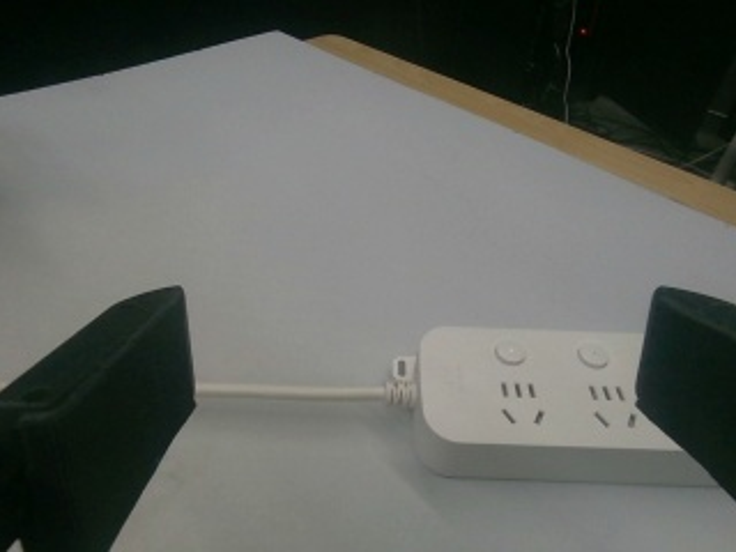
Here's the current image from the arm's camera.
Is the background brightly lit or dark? The background behind the table is very dark.
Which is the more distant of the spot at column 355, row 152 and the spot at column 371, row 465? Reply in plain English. Probably the spot at column 355, row 152.
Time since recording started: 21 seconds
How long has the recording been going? The recording has been going for 21 seconds.
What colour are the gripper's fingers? The gripper's fingers are a very dark, nearly black colour.
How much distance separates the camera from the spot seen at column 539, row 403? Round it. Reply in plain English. 0.23 meters from the camera.
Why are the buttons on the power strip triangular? They're round, not triangular.
